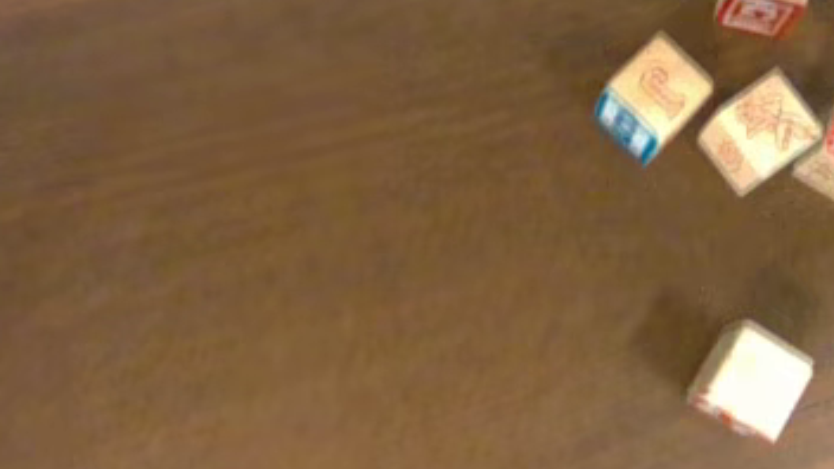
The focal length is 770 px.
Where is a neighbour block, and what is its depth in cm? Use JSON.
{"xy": [761, 129], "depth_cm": 30.1}
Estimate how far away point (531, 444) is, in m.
0.306
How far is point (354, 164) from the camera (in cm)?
31.8
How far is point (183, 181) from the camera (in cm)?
31.4
